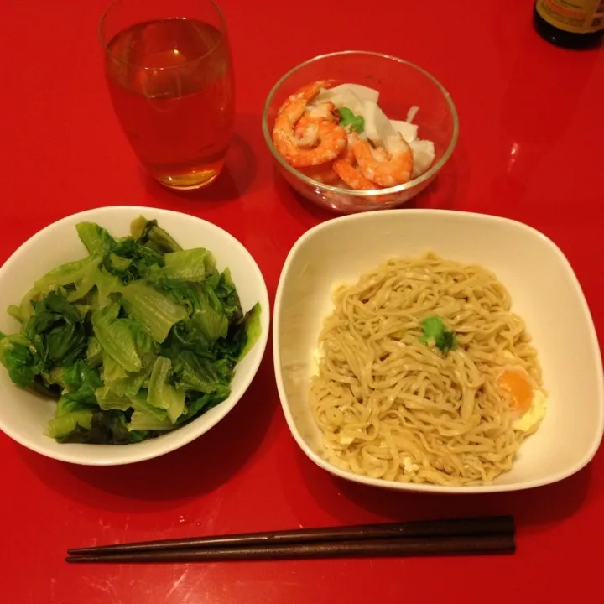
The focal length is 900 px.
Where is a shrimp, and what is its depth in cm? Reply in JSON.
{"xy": [323, 134], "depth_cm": 53.3}
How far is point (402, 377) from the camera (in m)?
0.482
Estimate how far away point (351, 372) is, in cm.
49.1
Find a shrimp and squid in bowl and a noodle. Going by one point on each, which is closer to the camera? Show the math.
Shrimp and squid in bowl: at (358, 130), depth: about 54.3 cm
Noodle: at (418, 380), depth: about 48.0 cm
Depths: 48.0 < 54.3
Closer to the camera: noodle
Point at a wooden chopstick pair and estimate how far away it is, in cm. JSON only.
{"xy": [324, 543], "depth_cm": 44.7}
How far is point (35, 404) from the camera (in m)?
0.454
